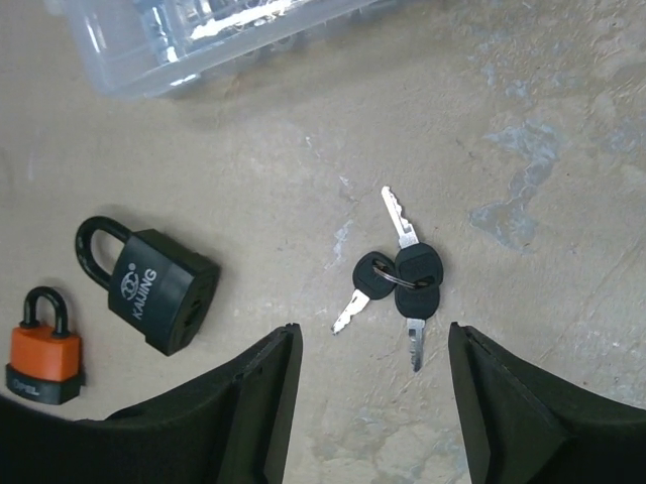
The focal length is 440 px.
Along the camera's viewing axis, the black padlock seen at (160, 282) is 22.8cm out.
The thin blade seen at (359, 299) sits 23.0cm from the camera.
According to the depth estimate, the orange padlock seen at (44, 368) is 27.2cm from the camera.
